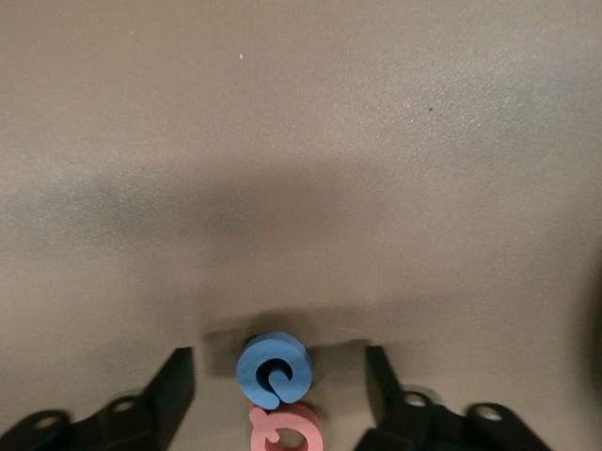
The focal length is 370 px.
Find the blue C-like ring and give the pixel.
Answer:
(276, 371)

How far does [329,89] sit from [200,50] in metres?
0.05

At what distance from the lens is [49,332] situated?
0.535 ft

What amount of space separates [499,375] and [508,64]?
5.01 inches

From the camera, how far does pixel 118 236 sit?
6.05 inches

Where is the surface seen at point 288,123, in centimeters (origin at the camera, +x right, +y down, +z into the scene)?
(-0.6, -4.1, 14.2)

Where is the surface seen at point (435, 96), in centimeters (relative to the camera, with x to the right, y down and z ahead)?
(5.1, -5.0, 13.8)

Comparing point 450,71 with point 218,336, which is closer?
point 450,71

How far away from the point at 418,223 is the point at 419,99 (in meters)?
0.05

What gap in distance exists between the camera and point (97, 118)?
0.14 meters

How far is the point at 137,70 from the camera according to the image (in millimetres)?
142

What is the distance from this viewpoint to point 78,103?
0.14 m

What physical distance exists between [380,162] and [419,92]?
0.097 ft

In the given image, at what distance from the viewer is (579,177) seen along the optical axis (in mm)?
141

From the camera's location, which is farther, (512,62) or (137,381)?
(137,381)

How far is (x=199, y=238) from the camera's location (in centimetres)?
15.2

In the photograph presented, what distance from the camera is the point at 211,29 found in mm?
138
